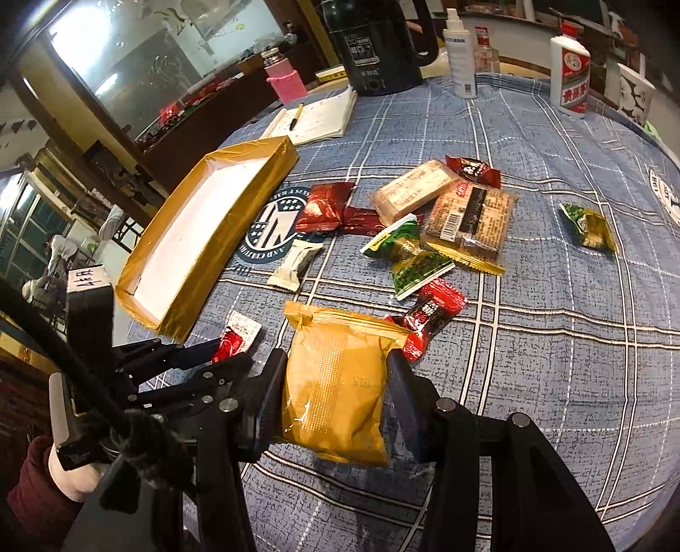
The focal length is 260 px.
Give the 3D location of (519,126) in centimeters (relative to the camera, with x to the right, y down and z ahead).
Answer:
(25.9, -22.9, 25.0)

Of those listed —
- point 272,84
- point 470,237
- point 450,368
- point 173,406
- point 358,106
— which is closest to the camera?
point 173,406

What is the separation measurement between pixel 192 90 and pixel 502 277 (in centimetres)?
379.1

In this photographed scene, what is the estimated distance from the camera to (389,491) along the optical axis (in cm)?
13.4

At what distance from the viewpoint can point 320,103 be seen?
0.44 metres

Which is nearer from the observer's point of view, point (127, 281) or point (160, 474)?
point (160, 474)

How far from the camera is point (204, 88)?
3.373 ft

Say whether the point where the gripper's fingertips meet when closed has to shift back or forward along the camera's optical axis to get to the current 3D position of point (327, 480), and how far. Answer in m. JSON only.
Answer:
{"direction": "forward", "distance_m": 0.021}

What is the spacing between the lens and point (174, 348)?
19.2 cm

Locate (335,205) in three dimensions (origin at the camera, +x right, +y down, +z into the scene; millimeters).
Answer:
(-2, -79, 244)

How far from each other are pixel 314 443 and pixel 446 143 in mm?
337

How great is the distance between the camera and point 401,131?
1.027ft

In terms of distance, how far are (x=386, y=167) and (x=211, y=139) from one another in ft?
4.25

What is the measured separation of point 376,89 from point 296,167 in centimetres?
24.8

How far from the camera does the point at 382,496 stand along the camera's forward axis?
0.437 ft

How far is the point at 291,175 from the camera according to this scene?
33.9cm

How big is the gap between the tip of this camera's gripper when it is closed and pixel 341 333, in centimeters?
2.0

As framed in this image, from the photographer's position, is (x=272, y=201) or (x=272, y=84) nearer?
(x=272, y=201)

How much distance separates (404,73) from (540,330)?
48.0 cm

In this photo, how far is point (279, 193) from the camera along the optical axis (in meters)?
0.33

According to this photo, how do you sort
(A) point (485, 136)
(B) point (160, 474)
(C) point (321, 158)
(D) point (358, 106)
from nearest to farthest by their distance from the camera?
(B) point (160, 474)
(A) point (485, 136)
(C) point (321, 158)
(D) point (358, 106)

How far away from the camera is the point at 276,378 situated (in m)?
0.09

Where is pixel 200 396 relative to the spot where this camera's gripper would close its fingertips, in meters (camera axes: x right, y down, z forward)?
(-0.092, 0.036, 0.017)

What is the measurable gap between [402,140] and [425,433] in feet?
1.11

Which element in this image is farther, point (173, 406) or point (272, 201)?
point (272, 201)

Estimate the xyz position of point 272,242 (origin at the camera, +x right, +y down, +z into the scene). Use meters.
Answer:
(-0.072, -0.050, 0.281)

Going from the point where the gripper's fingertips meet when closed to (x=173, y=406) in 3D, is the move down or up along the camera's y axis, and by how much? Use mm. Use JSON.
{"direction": "down", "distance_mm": 40}
